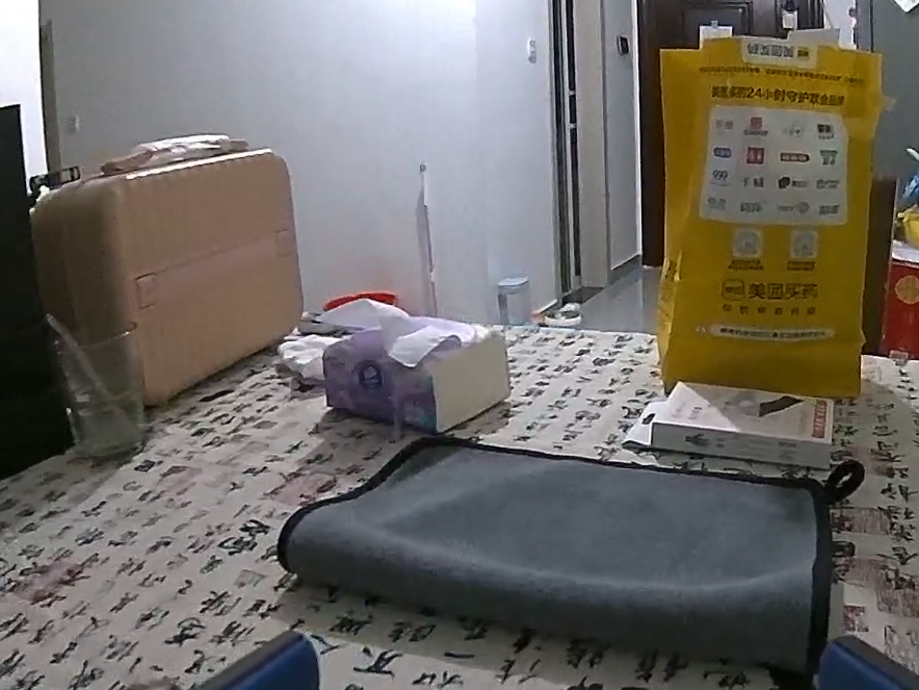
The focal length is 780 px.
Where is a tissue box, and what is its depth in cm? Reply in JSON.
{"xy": [445, 387], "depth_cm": 59.8}
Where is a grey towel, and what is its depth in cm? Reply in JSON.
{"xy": [635, 556], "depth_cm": 40.1}
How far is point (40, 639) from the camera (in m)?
0.355
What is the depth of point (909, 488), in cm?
50.1
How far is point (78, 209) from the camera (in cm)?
57.7
